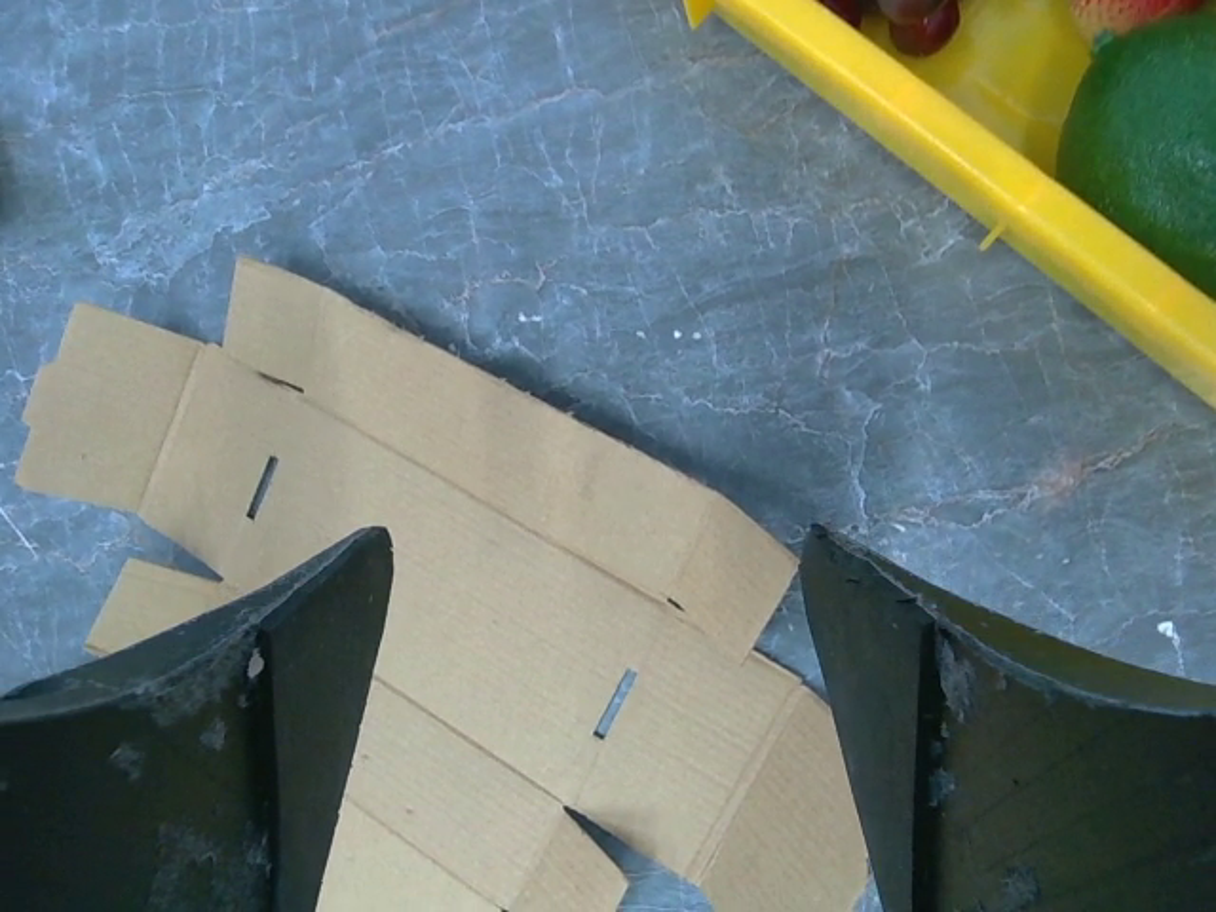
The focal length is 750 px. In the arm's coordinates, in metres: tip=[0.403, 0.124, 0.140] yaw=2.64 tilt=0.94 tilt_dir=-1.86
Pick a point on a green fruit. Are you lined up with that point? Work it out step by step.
Green fruit: pixel (1150, 114)
Where the gripper would land, going straight down: (689, 516)
Offset right in the image ≈ 0.126 m
Offset up in the image ≈ 0.102 m
Image right, in the arm's axes = (cos(yaw), sin(yaw)) = (cos(2.64), sin(2.64)) = (-0.877, 0.481)
Image up, in the arm's axes = (-sin(yaw), cos(yaw)) = (-0.481, -0.877)
Move = offset right × image right + offset up × image up = 0.126 × (-0.877, 0.481) + 0.102 × (-0.481, -0.877) = (-0.160, -0.029) m
Goal = tip + move = (0.403, 0.124) + (-0.160, -0.029) = (0.243, 0.095) m
Distance to move = √((-0.160)² + (-0.029)²) = 0.163 m
Lined up (within 0.02 m)? 0.163 ≥ 0.02, so no
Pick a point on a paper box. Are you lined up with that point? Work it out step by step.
Paper box: pixel (494, 551)
Where the gripper would land, going straight down: (689, 516)
Offset right in the image ≈ -0.078 m
Offset up in the image ≈ -0.014 m
Image right, in the arm's axes = (cos(yaw), sin(yaw)) = (cos(2.64), sin(2.64)) = (-0.877, 0.481)
Image up, in the arm's axes = (-sin(yaw), cos(yaw)) = (-0.481, -0.877)
Move = offset right × image right + offset up × image up = -0.078 × (-0.877, 0.481) + (-0.014) × (-0.481, -0.877) = (0.075, -0.025) m
Goal = tip + move = (0.403, 0.124) + (0.075, -0.025) = (0.478, 0.099) m
Distance to move = √(0.075² + (-0.025)²) = 0.079 m
Lined up (within 0.02 m)? 0.079 ≥ 0.02, so no
